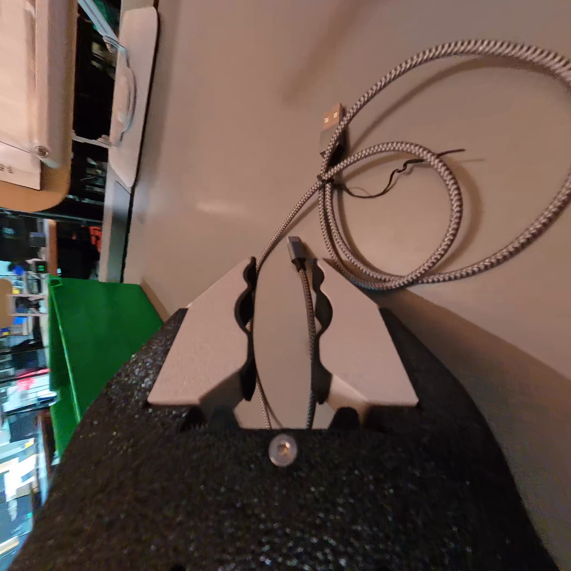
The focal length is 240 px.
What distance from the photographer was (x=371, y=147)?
119 mm

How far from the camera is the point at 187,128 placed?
0.855ft

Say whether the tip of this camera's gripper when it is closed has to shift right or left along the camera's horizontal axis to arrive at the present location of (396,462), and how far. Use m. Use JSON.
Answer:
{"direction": "right", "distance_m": 0.022}

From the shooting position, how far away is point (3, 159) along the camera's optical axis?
0.257 metres

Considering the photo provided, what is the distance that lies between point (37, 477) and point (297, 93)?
5821 millimetres

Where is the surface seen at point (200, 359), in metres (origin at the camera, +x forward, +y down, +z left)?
(0.074, 0.023, 0.026)

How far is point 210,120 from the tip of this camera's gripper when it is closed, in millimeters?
178

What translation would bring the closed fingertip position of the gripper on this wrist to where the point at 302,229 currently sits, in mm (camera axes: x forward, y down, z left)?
(9, -24, -11)

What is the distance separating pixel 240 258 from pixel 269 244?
0.042 m

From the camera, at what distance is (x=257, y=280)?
0.193 m

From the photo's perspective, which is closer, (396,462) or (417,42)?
(396,462)

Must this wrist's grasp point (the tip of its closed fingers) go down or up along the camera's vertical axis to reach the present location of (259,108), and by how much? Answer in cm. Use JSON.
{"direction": "up", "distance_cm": 12.2}

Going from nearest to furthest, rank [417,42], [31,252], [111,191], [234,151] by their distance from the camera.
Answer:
[417,42]
[234,151]
[111,191]
[31,252]

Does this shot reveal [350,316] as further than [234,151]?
No

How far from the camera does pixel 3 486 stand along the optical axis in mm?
3904

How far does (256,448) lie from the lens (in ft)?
0.165

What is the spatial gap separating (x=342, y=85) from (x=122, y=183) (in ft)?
1.403

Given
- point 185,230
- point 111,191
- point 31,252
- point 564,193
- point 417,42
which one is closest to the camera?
point 564,193

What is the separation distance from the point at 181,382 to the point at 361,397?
5.0 cm

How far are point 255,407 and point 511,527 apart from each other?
0.181 m

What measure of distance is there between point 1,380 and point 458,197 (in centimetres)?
328.7

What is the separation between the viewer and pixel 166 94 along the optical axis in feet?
0.952

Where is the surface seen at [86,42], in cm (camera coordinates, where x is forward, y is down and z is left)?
(109.3, -111.0, 91.0)

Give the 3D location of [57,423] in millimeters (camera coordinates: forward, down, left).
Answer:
(345, 199, 329)

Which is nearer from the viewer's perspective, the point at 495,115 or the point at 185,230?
the point at 495,115

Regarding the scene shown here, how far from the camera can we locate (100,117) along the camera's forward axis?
4.397 feet

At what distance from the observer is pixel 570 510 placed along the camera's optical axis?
8.5 centimetres
